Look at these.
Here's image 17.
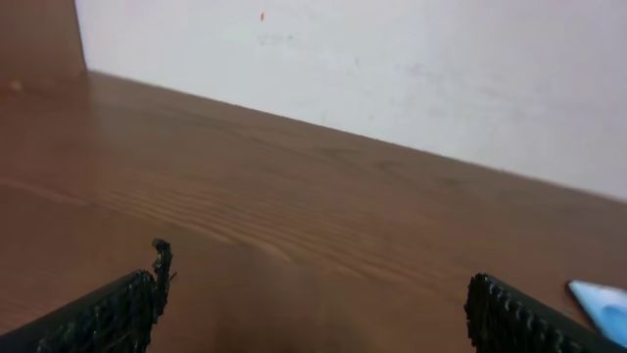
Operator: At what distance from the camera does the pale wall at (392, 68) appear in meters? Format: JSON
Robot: {"answer_m": 0.555}
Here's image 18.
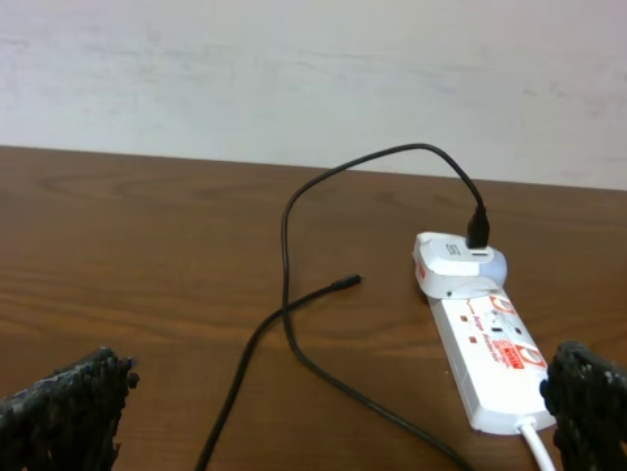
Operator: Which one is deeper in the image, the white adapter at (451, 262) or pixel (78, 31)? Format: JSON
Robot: {"answer": "pixel (78, 31)"}
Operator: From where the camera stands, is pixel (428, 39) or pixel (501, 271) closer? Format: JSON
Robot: {"answer": "pixel (501, 271)"}
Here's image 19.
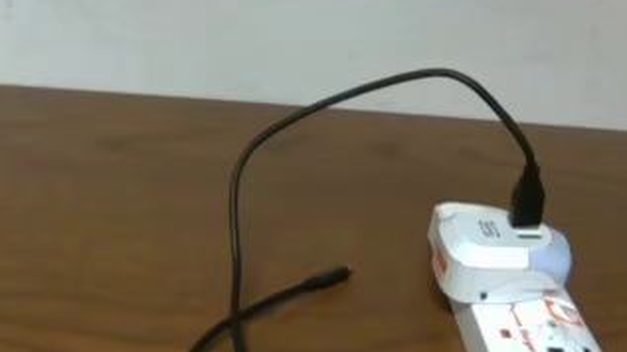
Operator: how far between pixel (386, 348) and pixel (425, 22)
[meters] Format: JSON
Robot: {"answer_m": 0.342}
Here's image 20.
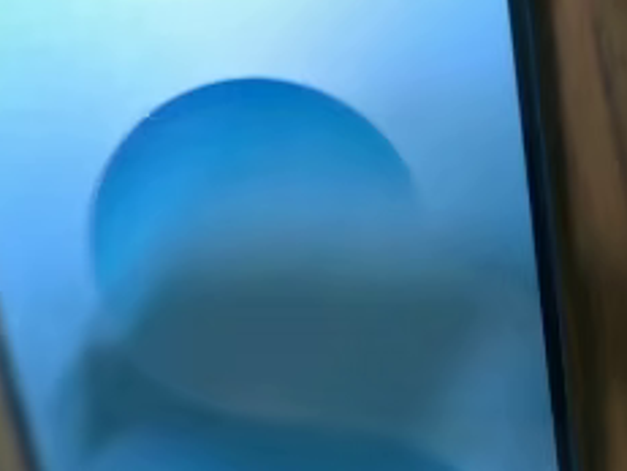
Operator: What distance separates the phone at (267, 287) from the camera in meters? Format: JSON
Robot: {"answer_m": 0.119}
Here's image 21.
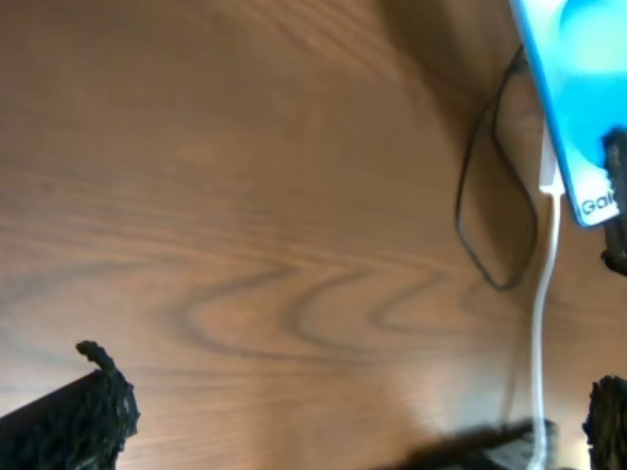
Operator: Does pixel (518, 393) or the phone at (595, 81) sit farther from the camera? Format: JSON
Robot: {"answer": "pixel (518, 393)"}
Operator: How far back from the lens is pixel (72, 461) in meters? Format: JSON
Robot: {"answer_m": 0.086}
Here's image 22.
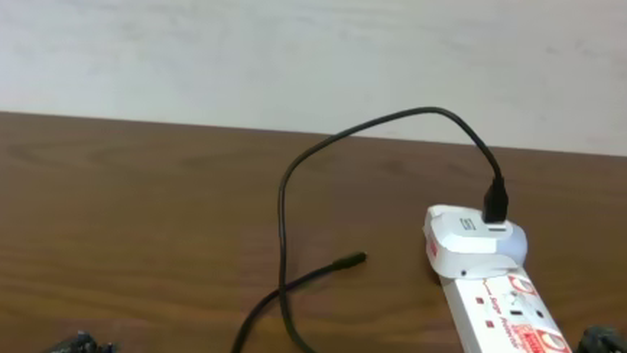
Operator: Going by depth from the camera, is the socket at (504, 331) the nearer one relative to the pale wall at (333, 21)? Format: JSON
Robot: {"answer": true}
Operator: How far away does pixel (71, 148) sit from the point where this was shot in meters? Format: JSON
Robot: {"answer_m": 0.556}
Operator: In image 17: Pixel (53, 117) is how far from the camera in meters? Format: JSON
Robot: {"answer_m": 0.458}
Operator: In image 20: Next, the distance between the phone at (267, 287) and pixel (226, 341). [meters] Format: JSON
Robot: {"answer_m": 0.010}
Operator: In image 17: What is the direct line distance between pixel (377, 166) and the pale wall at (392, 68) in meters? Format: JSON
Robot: {"answer_m": 0.178}
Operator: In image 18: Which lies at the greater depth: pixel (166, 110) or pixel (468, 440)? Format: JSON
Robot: {"answer": "pixel (166, 110)"}
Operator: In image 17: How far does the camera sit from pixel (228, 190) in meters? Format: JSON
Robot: {"answer_m": 0.395}
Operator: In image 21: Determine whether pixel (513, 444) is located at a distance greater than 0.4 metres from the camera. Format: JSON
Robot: {"answer": true}
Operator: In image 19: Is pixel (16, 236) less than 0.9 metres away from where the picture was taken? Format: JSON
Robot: {"answer": true}
